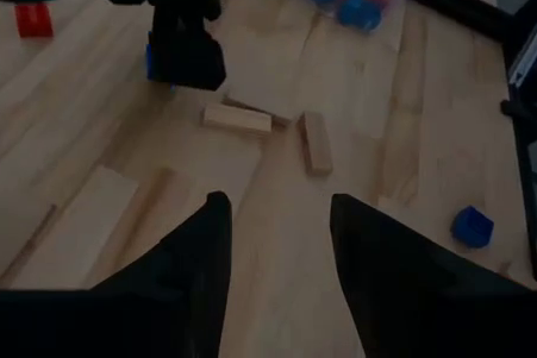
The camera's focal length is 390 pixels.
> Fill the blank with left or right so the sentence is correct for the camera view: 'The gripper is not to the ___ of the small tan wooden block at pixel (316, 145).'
Right
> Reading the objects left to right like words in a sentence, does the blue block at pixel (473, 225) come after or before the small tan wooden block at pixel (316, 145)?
After
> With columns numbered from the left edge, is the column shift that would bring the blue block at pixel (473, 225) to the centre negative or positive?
Negative
